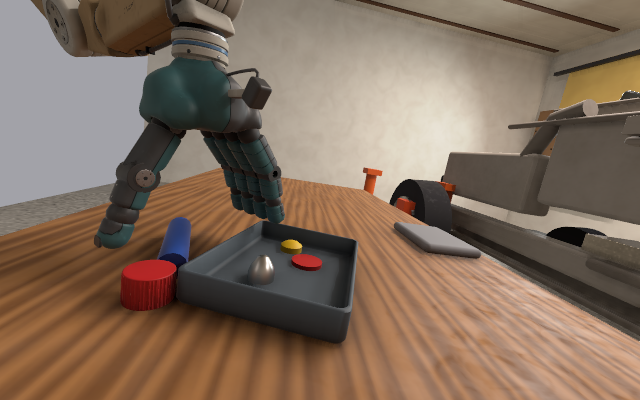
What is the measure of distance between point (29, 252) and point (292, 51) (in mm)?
5503

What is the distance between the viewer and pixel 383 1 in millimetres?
4731

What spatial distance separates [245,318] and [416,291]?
0.238 m

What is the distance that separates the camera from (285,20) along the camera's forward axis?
4.915 meters

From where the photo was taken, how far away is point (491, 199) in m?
2.648

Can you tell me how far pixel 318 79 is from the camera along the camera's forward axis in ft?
16.988

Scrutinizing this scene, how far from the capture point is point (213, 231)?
0.472m

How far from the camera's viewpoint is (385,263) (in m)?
0.459

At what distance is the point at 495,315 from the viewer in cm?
34.4

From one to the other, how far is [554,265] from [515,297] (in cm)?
218.9

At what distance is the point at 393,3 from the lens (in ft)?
15.549

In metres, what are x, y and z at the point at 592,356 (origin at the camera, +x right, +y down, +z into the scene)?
(0.293, 0.168, 0.291)

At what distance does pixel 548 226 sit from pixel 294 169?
509.4 centimetres

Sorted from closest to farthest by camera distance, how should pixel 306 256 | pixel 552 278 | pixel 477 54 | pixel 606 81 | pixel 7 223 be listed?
pixel 306 256
pixel 552 278
pixel 7 223
pixel 606 81
pixel 477 54

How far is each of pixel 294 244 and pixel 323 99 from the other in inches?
206.59

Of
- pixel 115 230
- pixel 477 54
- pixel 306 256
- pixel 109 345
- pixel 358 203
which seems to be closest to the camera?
pixel 109 345

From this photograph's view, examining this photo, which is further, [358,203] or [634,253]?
[634,253]

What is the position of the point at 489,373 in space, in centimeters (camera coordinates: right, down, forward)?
(14.9, 15.3, 23.8)

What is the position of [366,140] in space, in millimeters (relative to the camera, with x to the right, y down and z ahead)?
(948, -1213, 5516)

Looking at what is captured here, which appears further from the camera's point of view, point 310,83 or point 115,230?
point 310,83

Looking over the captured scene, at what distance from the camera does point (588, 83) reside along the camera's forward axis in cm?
478.7

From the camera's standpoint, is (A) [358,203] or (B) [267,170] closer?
(B) [267,170]

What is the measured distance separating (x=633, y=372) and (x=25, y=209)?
4.087m
